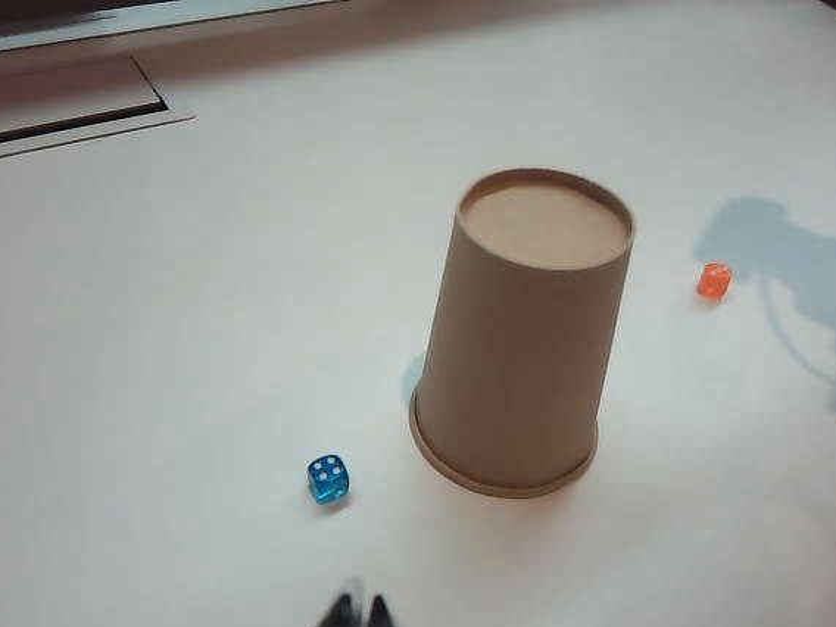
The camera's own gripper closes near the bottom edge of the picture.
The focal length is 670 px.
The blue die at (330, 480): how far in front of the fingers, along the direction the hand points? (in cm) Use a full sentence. The forward distance from the fingertips along the approach axis to the blue die at (330, 480) is 11.0 centimetres.
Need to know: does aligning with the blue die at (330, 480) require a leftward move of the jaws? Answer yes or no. yes
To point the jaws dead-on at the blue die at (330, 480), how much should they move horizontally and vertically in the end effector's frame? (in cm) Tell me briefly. You'd move 2.3 centimetres left and 6.6 centimetres down.
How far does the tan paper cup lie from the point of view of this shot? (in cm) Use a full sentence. The tan paper cup appears at a camera distance of 19.4 centimetres.
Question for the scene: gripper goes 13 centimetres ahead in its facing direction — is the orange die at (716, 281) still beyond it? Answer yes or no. yes
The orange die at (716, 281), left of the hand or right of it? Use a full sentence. Compared with the jaws, the orange die at (716, 281) is off to the right.
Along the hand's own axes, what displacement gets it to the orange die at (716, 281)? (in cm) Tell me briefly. You'd move 14.4 centimetres right, 4.3 centimetres down and 22.9 centimetres forward.
